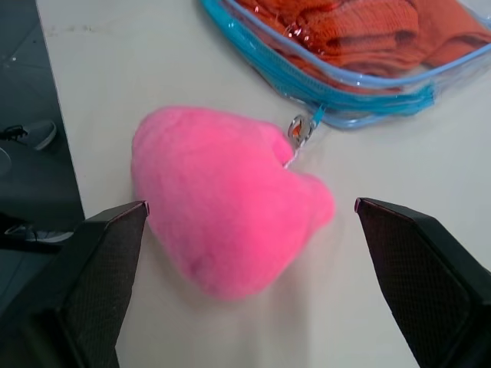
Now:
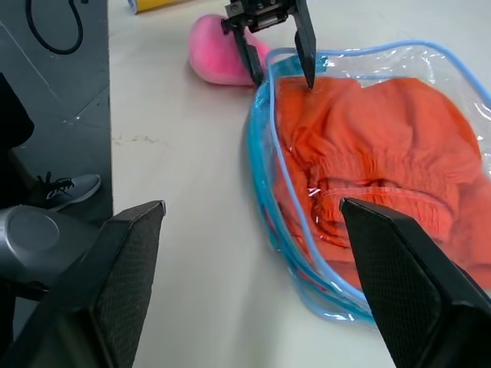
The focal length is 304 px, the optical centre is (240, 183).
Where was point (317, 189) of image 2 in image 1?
moved
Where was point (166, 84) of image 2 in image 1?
out of view
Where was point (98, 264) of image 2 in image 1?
on the gripper
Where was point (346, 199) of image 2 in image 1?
on the gripper
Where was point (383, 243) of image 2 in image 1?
on the gripper
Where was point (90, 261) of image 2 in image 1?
on the gripper
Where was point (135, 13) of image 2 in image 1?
out of view
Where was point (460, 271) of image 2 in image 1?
on the gripper
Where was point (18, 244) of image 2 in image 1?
out of view
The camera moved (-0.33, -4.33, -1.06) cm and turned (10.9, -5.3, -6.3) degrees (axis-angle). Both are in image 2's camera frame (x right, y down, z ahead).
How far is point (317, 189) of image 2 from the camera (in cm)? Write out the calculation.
In image 1: it moved, so can't triangulate
Depth ≈ 22.5 cm
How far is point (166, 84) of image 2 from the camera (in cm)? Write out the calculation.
In image 1: out of view, so can't triangulate
Depth ≈ 34.1 cm
